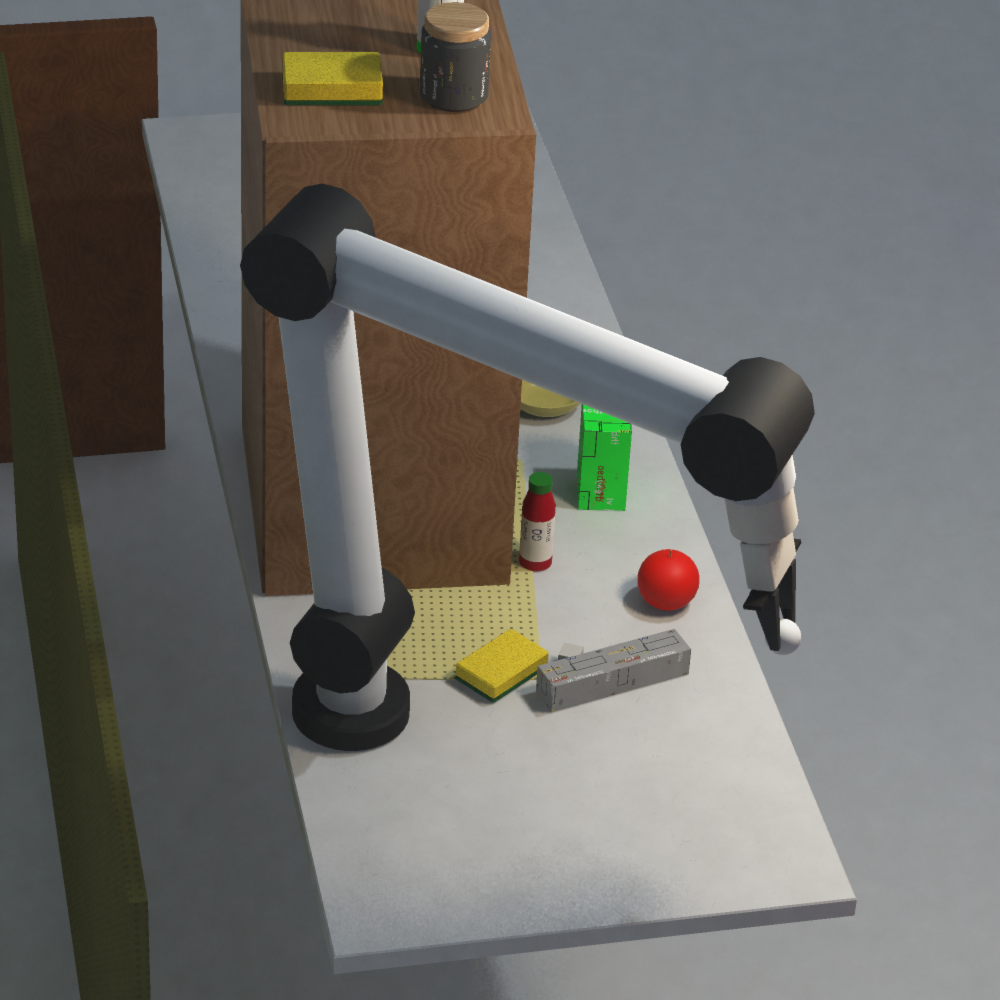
Q: how far apart the jar near [455, 57] and the point at [354, 658]
(Unit: feet)
A: 2.3
Q: Tell me by how much the point at [595, 189] is farther from the camera than the box near [603, 461]. (Unit: feet)
A: 7.6
Q: how far apart the bottle near [537, 524] and the box near [603, 461]
(Unit: feet)
A: 0.5
Q: So how far away from us is the bottle near [537, 524] in this picture in feet?
A: 13.7
Q: At what distance from the camera does the jar near [455, 57] appear in feet?
A: 12.4
